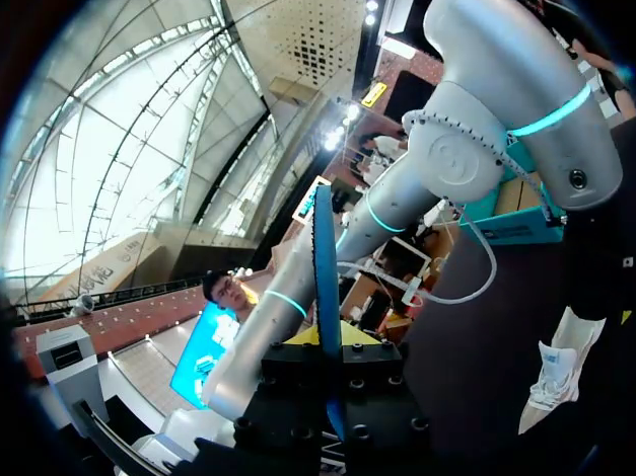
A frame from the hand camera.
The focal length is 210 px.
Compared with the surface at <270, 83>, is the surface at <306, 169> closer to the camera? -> no
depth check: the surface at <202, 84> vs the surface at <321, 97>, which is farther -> surface at <321, 97>
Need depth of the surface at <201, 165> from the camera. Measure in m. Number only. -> 4.40
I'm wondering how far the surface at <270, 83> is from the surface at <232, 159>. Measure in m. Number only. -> 2.43
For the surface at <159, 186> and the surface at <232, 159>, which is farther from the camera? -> surface at <232, 159>
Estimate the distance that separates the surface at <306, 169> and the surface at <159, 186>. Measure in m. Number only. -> 4.87
